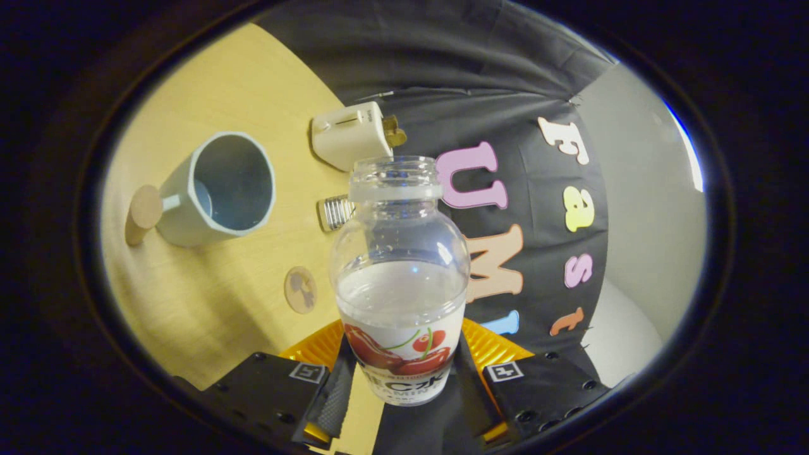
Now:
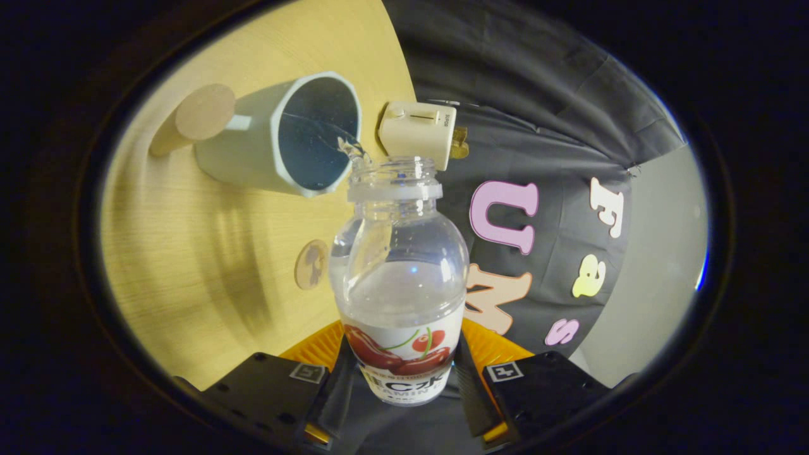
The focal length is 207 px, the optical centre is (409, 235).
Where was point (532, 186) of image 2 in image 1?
[484, 144]
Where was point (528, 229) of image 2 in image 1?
[497, 183]
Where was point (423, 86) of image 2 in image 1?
[344, 90]
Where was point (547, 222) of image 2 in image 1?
[512, 172]
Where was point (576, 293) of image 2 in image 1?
[572, 228]
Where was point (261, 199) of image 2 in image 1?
[227, 250]
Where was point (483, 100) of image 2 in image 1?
[405, 82]
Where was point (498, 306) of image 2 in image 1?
[501, 266]
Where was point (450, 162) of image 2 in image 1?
[394, 151]
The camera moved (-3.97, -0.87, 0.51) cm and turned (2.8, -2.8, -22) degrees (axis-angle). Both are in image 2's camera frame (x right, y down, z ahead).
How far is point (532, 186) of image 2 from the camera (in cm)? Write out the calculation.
In image 1: (484, 144)
Lens distortion: too large to triangulate
Estimated depth ≈ 79.3 cm
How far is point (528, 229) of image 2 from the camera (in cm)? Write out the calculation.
In image 1: (497, 183)
Lens distortion: too large to triangulate
Estimated depth ≈ 79.3 cm
